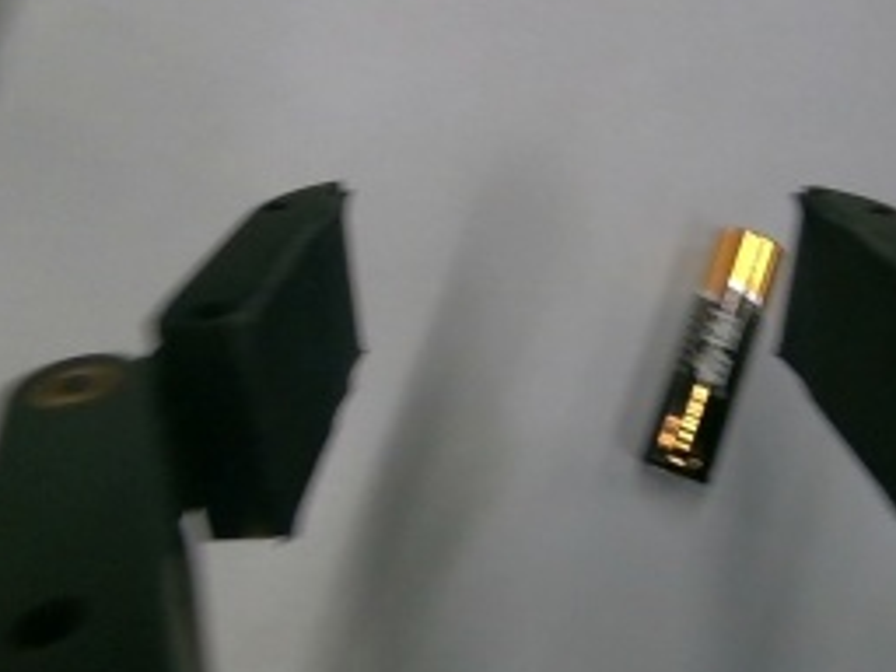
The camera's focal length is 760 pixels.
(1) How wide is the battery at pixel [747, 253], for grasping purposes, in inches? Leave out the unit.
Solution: 0.5
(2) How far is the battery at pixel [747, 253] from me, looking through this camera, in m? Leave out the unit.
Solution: 0.146
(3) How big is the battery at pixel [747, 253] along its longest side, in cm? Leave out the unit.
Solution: 4.8
